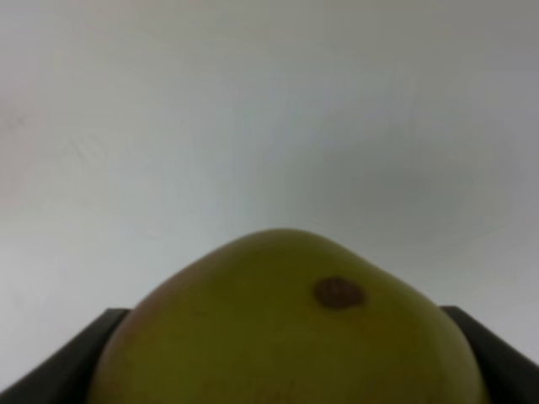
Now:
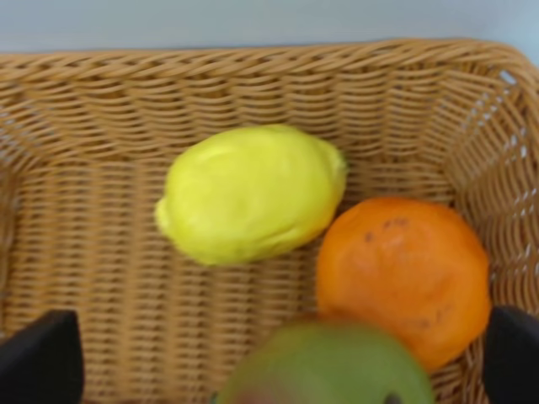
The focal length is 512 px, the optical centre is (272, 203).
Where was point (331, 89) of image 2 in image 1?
out of view
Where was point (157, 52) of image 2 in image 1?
out of view
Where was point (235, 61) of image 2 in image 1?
out of view
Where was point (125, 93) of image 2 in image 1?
out of view
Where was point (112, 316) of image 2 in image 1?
out of view
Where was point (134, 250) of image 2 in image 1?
out of view
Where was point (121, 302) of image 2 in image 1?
out of view
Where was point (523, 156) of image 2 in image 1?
out of view
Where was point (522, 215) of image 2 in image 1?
out of view
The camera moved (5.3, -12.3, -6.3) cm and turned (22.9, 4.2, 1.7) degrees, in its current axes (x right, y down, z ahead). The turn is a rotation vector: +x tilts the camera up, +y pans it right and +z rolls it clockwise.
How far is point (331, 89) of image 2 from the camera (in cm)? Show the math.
Same point in image 1: out of view, so can't triangulate
Estimated depth ≈ 23.3 cm
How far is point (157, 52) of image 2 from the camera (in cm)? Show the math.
Same point in image 1: out of view, so can't triangulate
Estimated depth ≈ 23.2 cm
